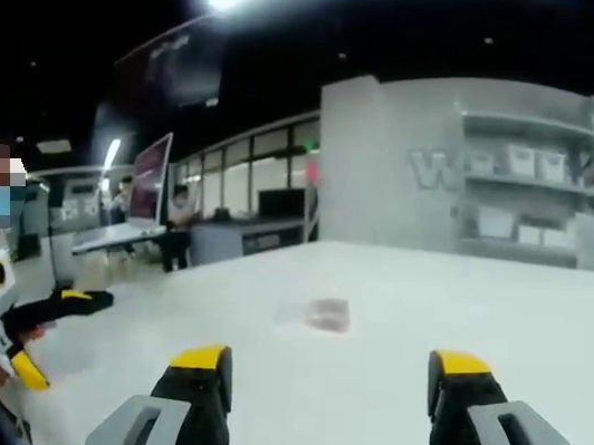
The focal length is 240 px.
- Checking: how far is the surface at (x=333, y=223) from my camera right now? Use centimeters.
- 289 centimeters.
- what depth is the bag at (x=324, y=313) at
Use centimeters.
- 38 centimeters.
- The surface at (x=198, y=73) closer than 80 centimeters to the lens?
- Yes.
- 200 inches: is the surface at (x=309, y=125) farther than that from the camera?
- No.
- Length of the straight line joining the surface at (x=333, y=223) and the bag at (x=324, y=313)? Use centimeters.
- 255 centimeters.
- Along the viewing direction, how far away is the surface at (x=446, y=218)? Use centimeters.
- 221 centimeters.
